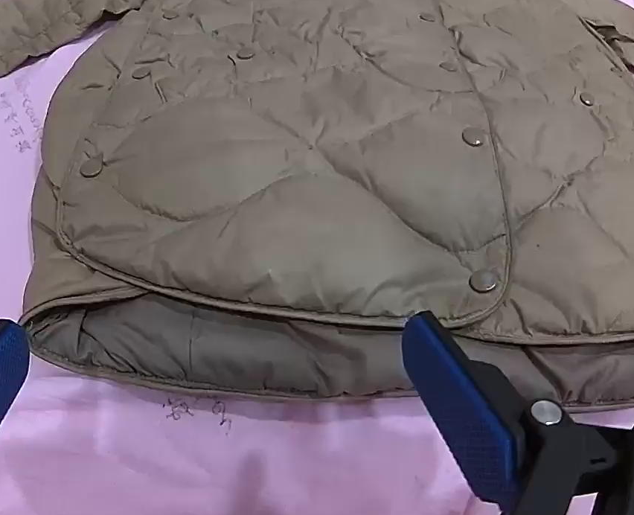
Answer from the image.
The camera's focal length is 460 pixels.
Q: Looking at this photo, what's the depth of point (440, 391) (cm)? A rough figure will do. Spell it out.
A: Ten centimetres
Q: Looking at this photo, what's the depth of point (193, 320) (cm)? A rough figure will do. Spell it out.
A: Nineteen centimetres
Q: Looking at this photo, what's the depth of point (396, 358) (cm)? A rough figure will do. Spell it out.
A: Eighteen centimetres
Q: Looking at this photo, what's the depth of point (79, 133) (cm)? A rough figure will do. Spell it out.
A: Twenty-four centimetres
